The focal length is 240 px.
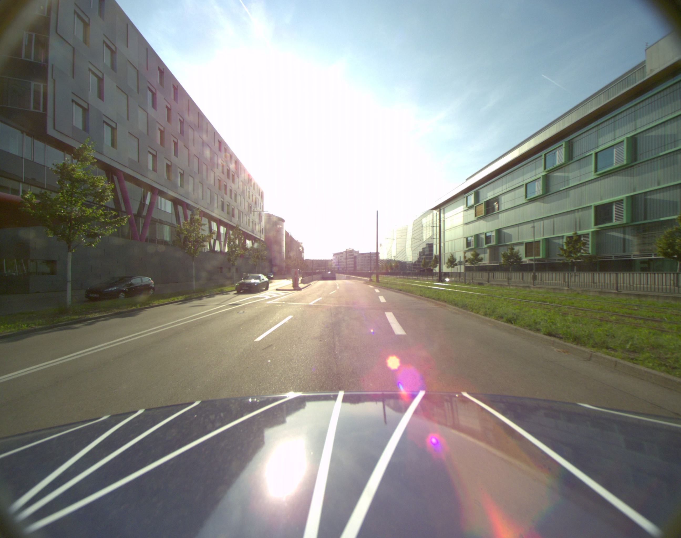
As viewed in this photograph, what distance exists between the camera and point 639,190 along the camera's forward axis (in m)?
28.3

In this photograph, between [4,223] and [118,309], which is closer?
[118,309]

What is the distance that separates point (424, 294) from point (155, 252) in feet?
103

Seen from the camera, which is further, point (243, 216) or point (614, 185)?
point (243, 216)

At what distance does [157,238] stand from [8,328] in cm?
2743

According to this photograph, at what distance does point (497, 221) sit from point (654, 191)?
25286 mm

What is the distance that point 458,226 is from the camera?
223ft

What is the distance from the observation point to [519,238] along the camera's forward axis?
151ft

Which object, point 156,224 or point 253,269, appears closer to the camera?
point 156,224

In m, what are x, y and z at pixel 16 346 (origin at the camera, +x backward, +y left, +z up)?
(-5.75, 7.83, -1.80)

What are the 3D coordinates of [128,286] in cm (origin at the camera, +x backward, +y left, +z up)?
(-1479, 1320, -95)

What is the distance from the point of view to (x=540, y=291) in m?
15.2

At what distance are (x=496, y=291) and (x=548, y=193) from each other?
1525 inches

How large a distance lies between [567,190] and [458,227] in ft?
102

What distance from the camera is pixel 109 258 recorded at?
22659mm

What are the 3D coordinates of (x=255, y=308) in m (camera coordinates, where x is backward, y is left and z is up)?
(-11.19, 4.06, -1.70)

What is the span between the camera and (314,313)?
30.8ft

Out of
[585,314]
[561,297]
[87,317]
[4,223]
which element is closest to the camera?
[585,314]

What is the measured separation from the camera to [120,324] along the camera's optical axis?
8124 millimetres

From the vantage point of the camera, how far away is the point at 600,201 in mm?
31932

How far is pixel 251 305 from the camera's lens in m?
11.9

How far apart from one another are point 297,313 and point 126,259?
83.8ft

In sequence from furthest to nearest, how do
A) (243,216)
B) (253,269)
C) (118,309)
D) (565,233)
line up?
(253,269) > (243,216) > (565,233) > (118,309)
